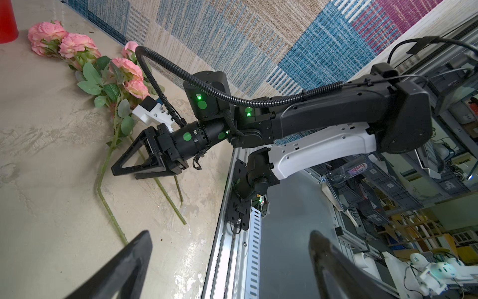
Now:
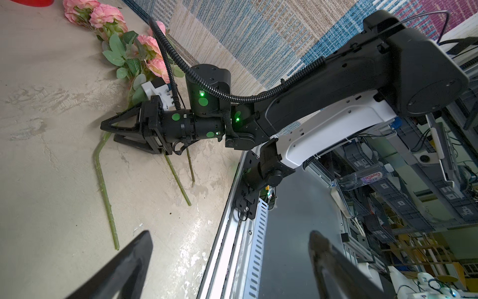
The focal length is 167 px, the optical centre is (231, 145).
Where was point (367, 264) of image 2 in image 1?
[362, 254]
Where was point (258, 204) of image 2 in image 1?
[250, 214]
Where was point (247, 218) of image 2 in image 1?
[241, 230]
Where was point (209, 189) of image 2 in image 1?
[199, 207]
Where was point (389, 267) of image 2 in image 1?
[383, 253]
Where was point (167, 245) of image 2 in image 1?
[161, 274]
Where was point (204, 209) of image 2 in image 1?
[196, 229]
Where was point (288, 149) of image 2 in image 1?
moved
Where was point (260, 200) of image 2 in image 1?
[252, 209]
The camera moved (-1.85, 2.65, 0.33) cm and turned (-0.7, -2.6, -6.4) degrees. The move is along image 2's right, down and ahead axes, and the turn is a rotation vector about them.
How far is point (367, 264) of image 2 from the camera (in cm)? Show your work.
In image 1: (362, 254)
Lens distortion: small, but non-square pixels can throw off triangulation
Depth ≈ 63.8 cm
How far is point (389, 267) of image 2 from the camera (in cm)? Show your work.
In image 1: (383, 253)
Lens distortion: small, but non-square pixels can throw off triangulation
Depth ≈ 68.8 cm
